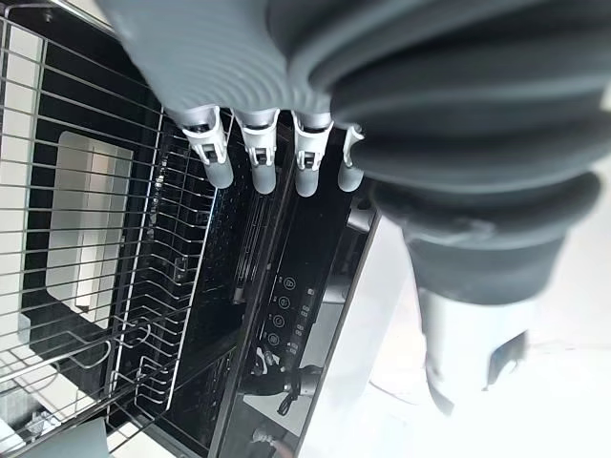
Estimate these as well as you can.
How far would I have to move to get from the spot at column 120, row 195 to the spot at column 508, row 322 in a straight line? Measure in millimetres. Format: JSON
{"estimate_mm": 462}

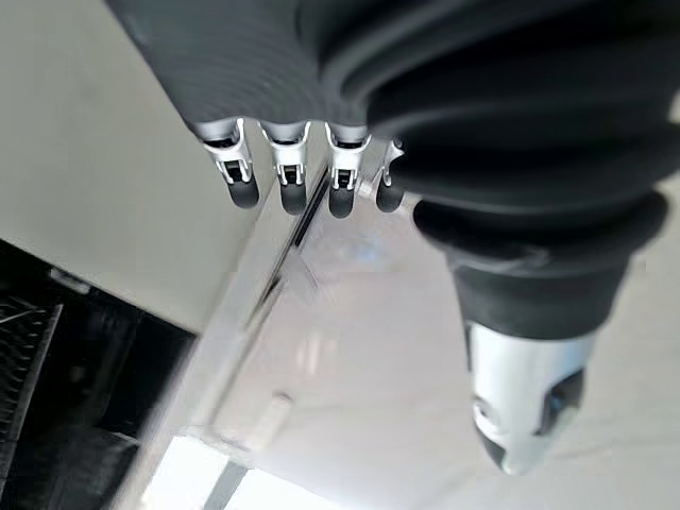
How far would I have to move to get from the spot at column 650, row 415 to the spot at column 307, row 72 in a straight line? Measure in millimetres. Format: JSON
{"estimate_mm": 1070}

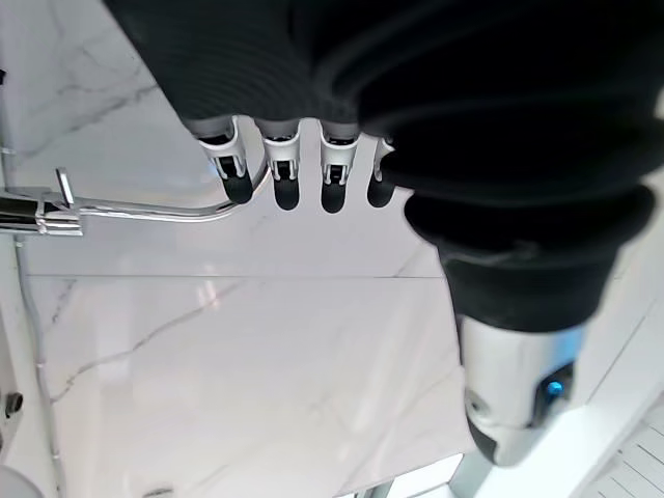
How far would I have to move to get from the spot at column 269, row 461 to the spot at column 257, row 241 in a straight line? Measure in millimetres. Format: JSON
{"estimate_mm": 614}

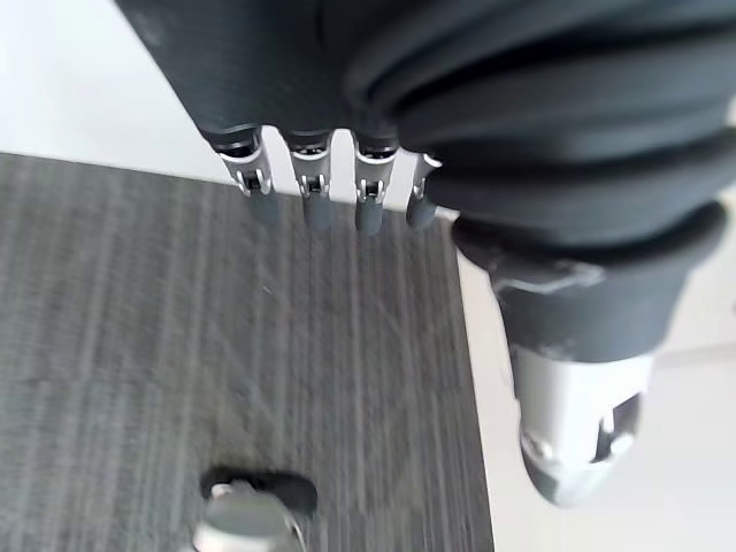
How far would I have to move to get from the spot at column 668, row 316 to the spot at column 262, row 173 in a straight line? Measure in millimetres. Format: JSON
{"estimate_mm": 130}

